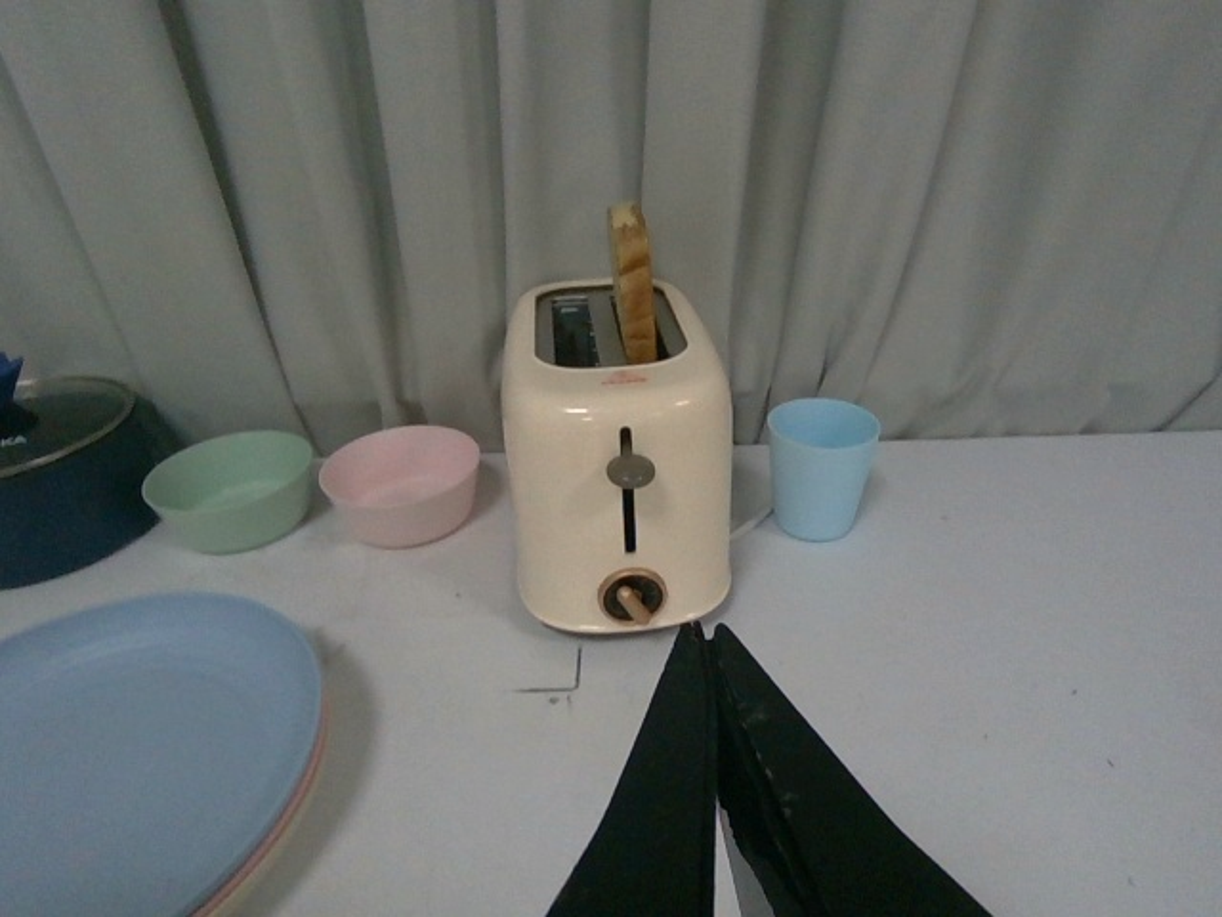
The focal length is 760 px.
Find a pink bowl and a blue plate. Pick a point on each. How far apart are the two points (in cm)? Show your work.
Pink bowl: pixel (401, 486), depth ≈ 61.1 cm
Blue plate: pixel (159, 715), depth ≈ 41.2 cm
Difference across the image ≈ 14.4 cm
Depth difference = 61.1 - 41.2 = 19.9 cm
Distance = √(difference across the image² + depth difference²) = √(14.4² + 19.9²) = 24.6 cm
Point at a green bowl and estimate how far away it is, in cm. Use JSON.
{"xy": [239, 505], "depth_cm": 52.7}
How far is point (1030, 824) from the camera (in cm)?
35.4
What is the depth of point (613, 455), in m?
0.398
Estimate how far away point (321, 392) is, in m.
0.619
